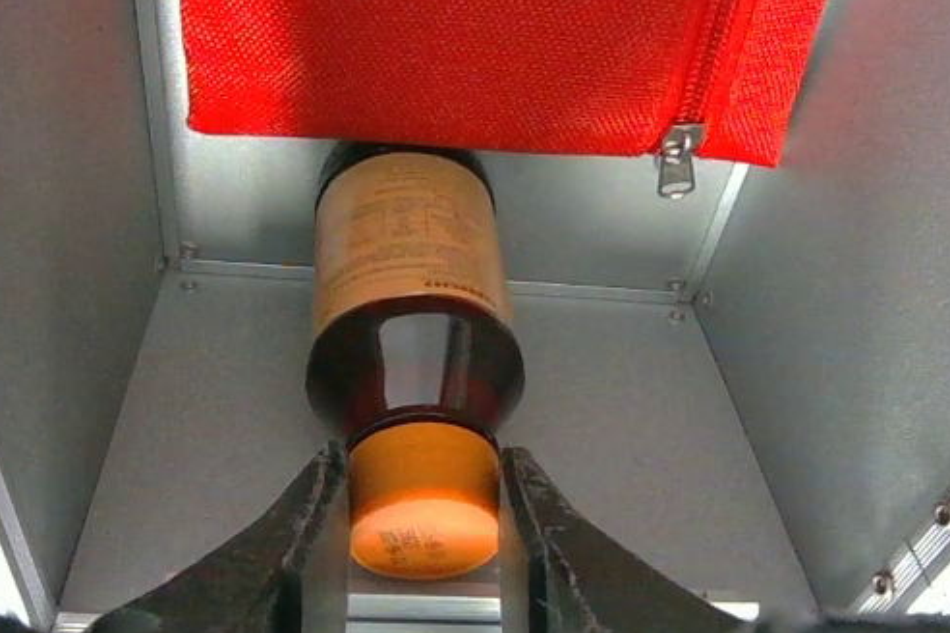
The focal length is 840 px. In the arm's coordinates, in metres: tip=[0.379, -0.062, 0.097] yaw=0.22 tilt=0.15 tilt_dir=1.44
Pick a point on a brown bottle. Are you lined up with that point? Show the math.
Brown bottle: pixel (418, 359)
Spot straight below the gripper: (424, 461)
Error right in the picture ≈ 0.000 m
Error up in the picture ≈ 0.007 m
Picture right, in the arm's axes = (cos(yaw), sin(yaw)) = (cos(0.22), sin(0.22)) = (0.976, 0.218)
Picture up, in the arm's axes = (-sin(yaw), cos(yaw)) = (-0.218, 0.976)
Move = error right × picture right + error up × picture up = 0.000 × (0.976, 0.218) + 0.007 × (-0.218, 0.976) = (-0.002, 0.007) m
Target = tip + move = (0.379, -0.062) + (-0.002, 0.007) = (0.377, -0.055) m
Length of the move = √((-0.002)² + 0.007²) = 0.007 m
Lined up (within 0.02 m)? 0.007 < 0.02, so yes
